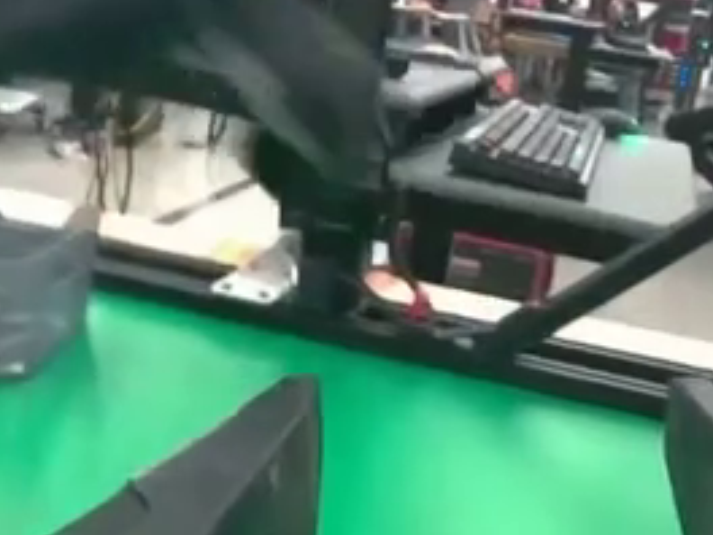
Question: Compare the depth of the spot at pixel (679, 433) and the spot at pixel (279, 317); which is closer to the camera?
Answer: spot at pixel (679, 433)

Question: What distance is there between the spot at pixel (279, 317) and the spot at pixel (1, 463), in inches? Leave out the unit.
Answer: 9.7

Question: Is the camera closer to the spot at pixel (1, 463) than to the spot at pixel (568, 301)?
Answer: yes

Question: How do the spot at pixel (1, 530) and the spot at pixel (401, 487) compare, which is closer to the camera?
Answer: spot at pixel (1, 530)

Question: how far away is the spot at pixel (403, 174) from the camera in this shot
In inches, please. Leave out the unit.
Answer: 37.3

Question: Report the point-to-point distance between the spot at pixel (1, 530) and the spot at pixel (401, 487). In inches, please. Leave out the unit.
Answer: 8.1

